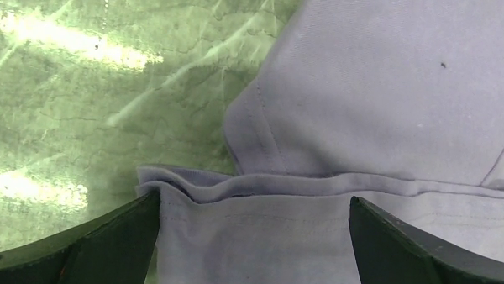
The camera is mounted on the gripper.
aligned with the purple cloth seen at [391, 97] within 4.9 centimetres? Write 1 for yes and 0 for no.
0
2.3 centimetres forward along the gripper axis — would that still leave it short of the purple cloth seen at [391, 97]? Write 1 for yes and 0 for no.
1
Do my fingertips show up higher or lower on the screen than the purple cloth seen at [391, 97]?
lower
